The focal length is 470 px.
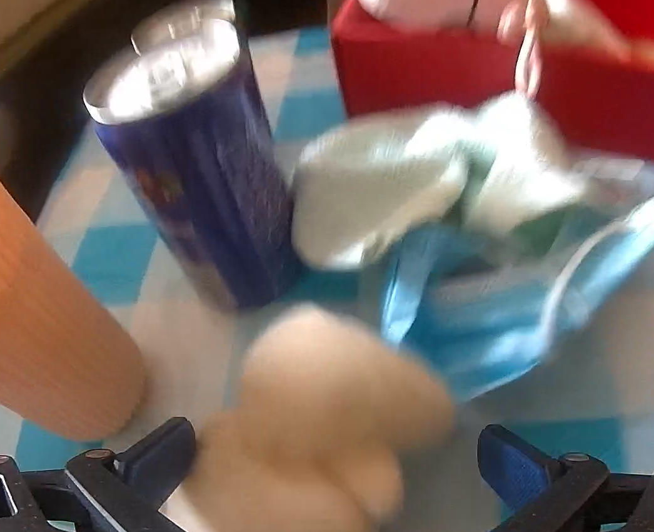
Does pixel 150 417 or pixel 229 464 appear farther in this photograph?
pixel 150 417

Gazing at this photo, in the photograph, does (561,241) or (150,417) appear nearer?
(561,241)

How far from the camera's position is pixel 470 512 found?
0.15 m

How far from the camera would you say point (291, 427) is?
0.12 m

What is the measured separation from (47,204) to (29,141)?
7.13 inches

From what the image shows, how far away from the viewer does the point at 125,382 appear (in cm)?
17.8

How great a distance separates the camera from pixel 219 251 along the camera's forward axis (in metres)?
0.16

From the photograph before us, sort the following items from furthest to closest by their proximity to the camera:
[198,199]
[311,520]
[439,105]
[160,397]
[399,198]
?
[439,105] > [160,397] > [399,198] > [198,199] > [311,520]

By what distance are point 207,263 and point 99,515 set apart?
0.10 metres

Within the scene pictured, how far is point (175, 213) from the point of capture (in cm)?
14.0

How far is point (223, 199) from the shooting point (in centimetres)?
14.4

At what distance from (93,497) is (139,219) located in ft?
0.68

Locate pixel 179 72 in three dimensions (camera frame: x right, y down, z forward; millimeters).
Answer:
(-47, -63, 136)

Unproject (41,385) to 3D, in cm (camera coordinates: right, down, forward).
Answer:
(-9.4, 3.6, 13.0)

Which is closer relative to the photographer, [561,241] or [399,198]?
[561,241]

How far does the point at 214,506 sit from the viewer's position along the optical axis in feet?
0.36

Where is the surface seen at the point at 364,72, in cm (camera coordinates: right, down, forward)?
(1.9, -10.0, 22.5)

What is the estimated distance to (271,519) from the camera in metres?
0.11

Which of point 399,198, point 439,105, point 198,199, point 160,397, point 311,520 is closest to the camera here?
point 311,520

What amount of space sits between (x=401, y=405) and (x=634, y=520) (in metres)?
0.07

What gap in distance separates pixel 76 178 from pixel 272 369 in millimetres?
257

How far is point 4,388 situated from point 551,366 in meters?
0.20

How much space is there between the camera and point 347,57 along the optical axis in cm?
22.1
